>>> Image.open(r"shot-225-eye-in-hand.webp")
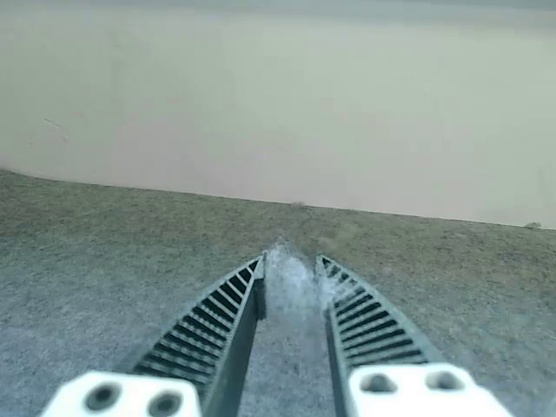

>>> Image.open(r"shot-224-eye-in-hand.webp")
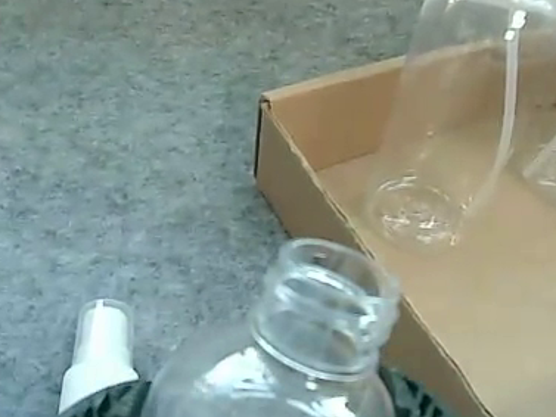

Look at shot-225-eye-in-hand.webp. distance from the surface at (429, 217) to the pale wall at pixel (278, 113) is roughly 22 cm
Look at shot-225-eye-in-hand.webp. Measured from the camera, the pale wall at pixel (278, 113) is 43 cm away.
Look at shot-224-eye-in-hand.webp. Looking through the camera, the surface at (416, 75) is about 22 cm away.
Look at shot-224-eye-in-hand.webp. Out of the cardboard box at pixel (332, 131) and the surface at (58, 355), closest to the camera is the surface at (58, 355).
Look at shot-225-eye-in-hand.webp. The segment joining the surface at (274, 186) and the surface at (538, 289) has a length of 29 cm.
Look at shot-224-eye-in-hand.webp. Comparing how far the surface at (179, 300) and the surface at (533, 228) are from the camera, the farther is the surface at (533, 228).
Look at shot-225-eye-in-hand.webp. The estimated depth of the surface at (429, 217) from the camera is 48 cm.
